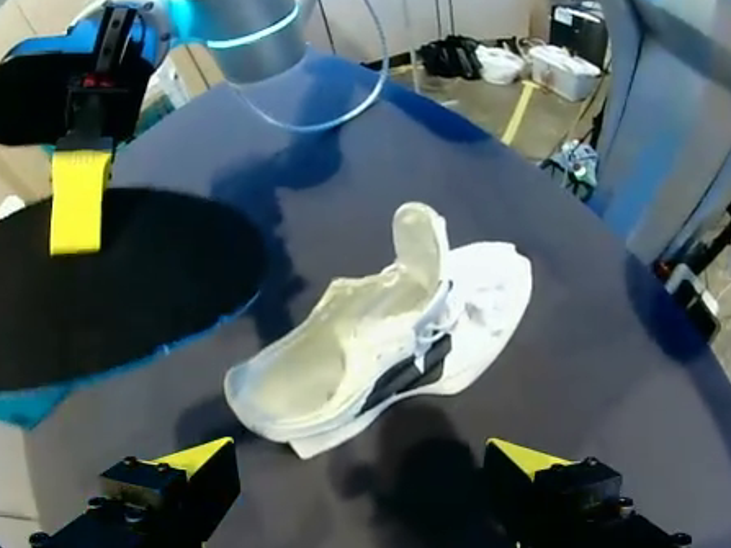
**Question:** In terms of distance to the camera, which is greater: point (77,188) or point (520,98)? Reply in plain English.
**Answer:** My answer is point (520,98).

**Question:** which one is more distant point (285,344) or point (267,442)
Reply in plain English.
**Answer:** Point (267,442) lies farther out.

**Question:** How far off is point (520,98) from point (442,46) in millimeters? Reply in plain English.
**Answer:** Around 635 millimeters.

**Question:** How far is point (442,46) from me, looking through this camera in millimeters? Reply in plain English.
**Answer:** I'd estimate 1937 millimeters.

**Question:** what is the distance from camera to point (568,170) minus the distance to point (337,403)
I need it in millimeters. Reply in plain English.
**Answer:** Point (568,170) sits 734 millimeters further back.

